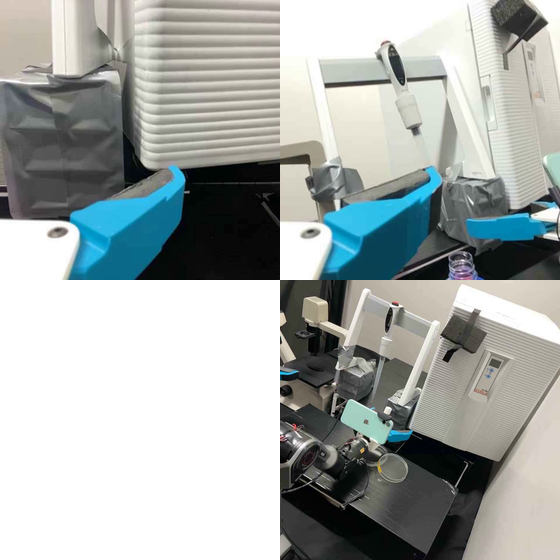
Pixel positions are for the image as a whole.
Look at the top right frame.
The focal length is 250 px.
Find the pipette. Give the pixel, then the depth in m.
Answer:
(399, 73), 0.473 m

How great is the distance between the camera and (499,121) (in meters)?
0.53

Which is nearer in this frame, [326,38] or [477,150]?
[477,150]

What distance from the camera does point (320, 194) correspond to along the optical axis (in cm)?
37.4

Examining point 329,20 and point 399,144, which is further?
point 329,20

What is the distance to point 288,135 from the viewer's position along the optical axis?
1.02 meters

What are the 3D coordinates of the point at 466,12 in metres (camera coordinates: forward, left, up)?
(0.546, -0.096, 0.267)

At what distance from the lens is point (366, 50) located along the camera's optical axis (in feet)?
3.81

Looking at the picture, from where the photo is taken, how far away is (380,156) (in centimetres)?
110.1

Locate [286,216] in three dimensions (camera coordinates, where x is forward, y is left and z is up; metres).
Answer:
(1.048, 0.561, -0.321)

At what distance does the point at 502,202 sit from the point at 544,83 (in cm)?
34.9

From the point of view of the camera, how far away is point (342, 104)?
1050mm

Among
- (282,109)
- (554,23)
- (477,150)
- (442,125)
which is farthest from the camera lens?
(282,109)

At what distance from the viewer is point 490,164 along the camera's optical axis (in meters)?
0.49

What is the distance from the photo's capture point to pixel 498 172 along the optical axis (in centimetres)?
52.9

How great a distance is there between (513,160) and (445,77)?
8.63 inches

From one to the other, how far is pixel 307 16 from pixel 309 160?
3.103 ft

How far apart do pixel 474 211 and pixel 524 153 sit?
176 millimetres

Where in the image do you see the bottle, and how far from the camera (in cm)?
(461, 269), 37.0 cm
